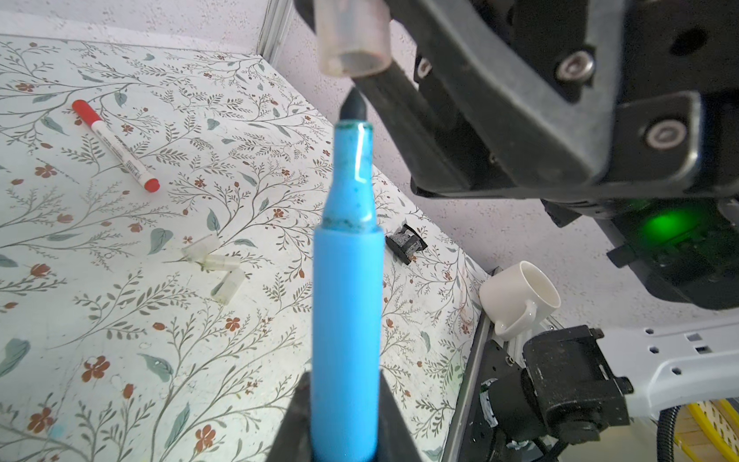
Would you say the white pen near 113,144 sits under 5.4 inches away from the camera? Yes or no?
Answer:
no
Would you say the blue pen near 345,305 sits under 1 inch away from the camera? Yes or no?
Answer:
no
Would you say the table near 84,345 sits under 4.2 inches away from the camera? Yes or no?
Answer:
no
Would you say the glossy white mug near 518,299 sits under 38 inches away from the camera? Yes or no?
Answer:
yes
